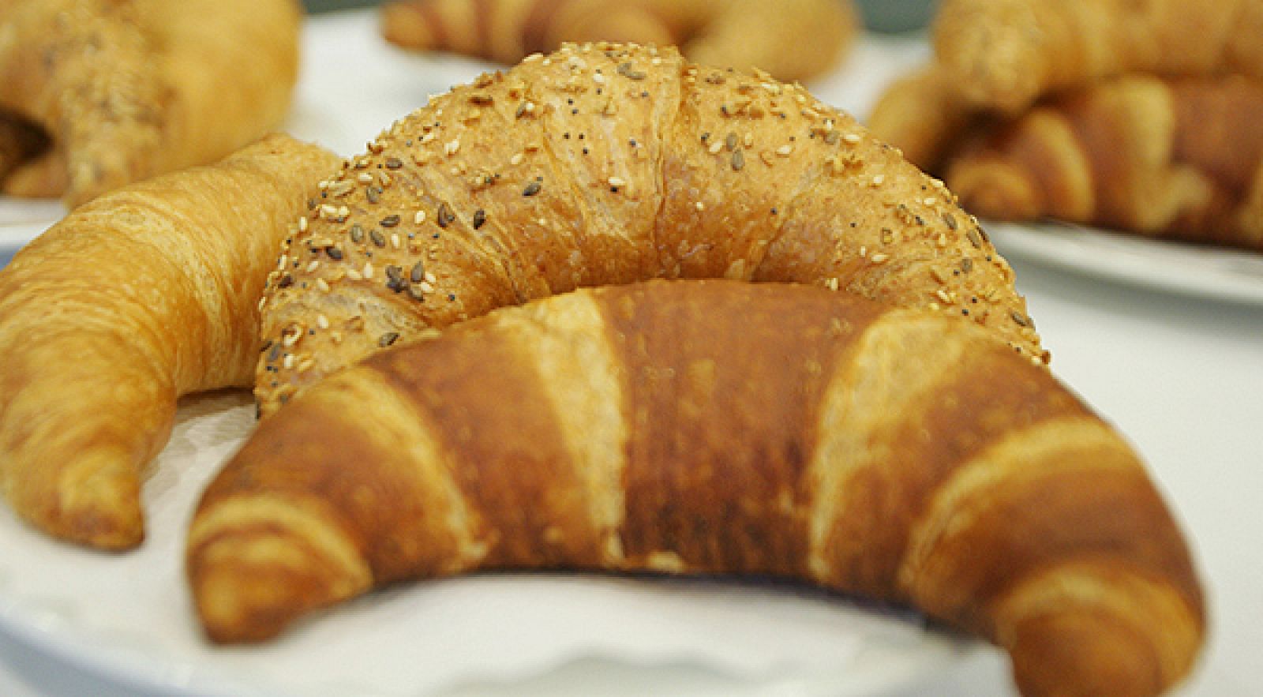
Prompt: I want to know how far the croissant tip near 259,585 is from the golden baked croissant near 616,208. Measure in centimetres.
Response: My estimate is 11.0 cm.

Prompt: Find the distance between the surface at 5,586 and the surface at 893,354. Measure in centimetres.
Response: About 15.0 cm apart.

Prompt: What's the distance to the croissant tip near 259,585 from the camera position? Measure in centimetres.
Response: The croissant tip near 259,585 sits about 25.9 cm away.

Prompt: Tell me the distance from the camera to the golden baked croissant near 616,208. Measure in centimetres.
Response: It's roughly 33.1 cm from the lens.

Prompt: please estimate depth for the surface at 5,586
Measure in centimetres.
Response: 27.1 cm or so.

